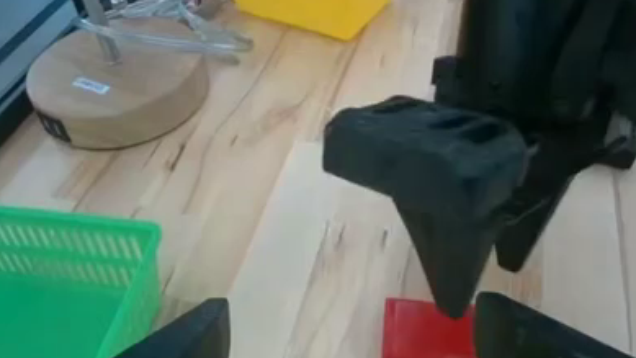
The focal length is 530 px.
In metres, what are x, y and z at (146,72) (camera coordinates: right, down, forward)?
(-0.133, -0.081, 0.414)

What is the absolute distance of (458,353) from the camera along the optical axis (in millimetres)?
258

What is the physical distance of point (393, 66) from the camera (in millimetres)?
459

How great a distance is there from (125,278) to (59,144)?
0.544 ft

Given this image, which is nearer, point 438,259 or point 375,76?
point 438,259

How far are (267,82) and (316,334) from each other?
23.9 centimetres

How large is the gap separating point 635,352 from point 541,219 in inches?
3.69

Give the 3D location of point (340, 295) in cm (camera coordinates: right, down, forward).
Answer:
(1.3, 6.8, 30.3)

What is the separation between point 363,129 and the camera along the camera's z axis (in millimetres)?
156

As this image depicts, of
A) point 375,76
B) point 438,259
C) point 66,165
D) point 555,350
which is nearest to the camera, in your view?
point 555,350

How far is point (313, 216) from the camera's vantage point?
0.35 metres

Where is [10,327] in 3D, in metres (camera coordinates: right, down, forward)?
(-0.179, 0.086, 0.296)

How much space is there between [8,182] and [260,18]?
27.3cm

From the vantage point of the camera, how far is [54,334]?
292 millimetres

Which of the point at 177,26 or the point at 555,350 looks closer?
the point at 555,350

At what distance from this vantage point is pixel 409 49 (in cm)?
47.4

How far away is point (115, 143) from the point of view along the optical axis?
398 millimetres

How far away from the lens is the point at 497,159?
0.467ft

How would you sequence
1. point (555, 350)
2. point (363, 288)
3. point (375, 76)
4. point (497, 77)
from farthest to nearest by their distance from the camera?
point (375, 76)
point (363, 288)
point (497, 77)
point (555, 350)

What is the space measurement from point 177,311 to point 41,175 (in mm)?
171

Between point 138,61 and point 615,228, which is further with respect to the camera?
point 138,61

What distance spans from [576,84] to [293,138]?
0.25 metres

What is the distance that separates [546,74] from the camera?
183mm
